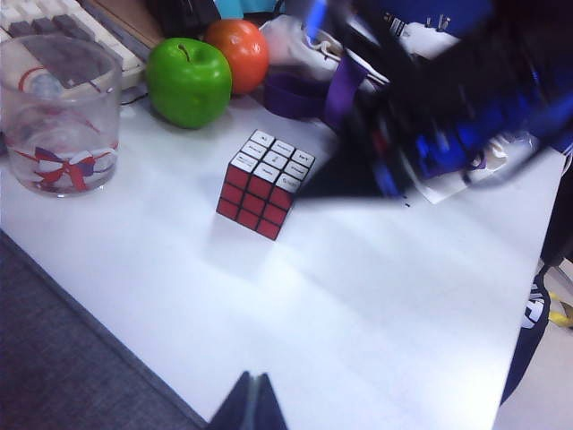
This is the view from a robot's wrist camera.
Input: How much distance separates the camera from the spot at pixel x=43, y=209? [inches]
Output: 11 in.
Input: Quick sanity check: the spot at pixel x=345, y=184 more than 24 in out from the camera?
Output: No.
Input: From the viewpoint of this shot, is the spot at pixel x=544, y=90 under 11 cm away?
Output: No.
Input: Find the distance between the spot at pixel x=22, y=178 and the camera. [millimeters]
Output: 291 mm.
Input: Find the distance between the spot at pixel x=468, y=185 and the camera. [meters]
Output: 0.50 m.
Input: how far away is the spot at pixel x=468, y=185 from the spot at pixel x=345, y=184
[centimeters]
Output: 30 cm.
